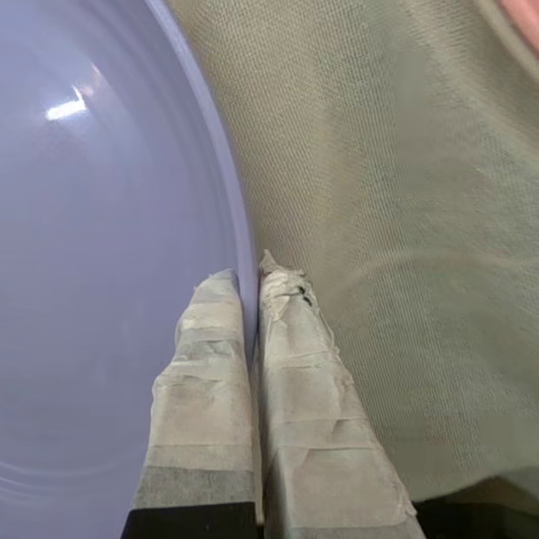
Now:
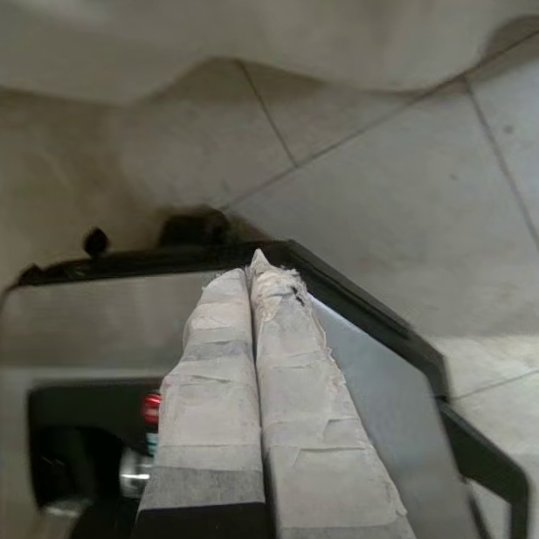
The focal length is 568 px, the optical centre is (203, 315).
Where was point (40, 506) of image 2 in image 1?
out of view
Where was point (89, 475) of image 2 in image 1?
out of view
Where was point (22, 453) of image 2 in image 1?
out of view
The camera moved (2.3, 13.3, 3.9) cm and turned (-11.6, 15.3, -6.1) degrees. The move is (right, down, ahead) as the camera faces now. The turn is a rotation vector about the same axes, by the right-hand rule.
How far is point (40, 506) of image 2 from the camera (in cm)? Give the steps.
In image 1: out of view, so can't triangulate
Depth ≈ 59.4 cm
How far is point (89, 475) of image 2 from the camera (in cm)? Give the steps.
In image 1: out of view, so can't triangulate
Depth ≈ 55.9 cm
